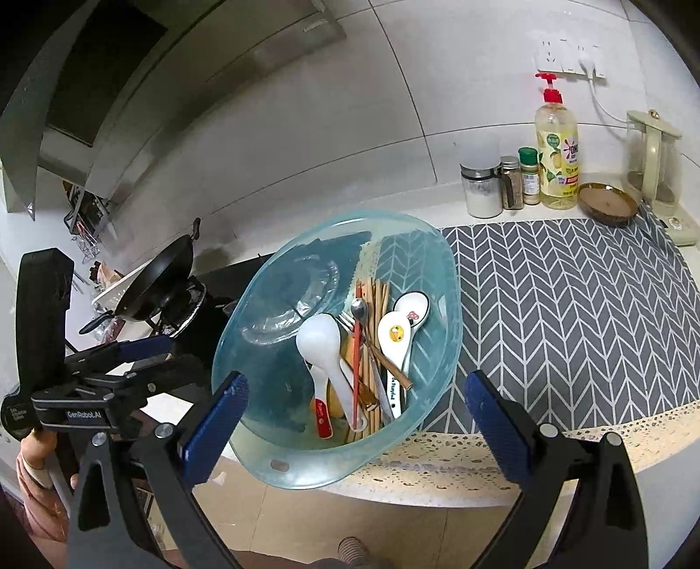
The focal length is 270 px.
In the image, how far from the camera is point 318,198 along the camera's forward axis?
609mm

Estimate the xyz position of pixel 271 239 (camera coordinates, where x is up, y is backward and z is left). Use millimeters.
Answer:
(166, -716, 242)

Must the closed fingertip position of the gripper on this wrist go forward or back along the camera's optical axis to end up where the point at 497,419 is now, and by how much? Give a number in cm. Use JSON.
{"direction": "back", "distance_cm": 5.0}

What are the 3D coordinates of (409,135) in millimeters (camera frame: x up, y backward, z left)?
(326, -457, -103)

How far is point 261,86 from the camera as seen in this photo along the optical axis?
1.348 ft

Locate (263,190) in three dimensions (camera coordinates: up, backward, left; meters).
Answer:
(0.275, -0.615, 0.240)

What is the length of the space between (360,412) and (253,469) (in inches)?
5.04

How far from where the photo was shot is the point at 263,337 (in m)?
0.33

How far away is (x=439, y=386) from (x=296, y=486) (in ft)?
0.40

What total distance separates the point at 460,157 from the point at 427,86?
0.16 m

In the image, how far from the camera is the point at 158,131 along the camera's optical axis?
43.3 cm

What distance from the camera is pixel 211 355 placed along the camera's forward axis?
47.0 cm

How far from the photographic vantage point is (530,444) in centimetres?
5.9

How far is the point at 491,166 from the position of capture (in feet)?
1.24

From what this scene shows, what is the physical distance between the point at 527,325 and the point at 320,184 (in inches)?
20.23

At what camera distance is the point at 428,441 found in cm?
23.6

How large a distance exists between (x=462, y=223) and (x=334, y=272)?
25.8cm

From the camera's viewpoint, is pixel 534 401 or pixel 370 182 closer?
pixel 534 401

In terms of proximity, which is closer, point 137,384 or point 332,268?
point 137,384

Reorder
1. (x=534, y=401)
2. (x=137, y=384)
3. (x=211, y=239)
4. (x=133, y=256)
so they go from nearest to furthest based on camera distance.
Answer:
(x=137, y=384) < (x=534, y=401) < (x=211, y=239) < (x=133, y=256)

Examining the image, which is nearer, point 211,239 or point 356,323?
point 356,323

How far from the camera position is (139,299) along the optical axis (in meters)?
0.49

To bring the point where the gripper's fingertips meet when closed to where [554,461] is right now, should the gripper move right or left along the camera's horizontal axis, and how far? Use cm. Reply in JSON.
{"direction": "right", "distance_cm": 5.5}

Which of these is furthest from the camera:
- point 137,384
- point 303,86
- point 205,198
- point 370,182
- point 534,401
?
point 205,198

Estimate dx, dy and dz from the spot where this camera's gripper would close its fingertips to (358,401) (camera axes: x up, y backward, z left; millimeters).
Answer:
(-71, -138, 0)

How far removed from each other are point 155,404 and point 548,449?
66.0cm

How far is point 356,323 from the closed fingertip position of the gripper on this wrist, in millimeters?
216
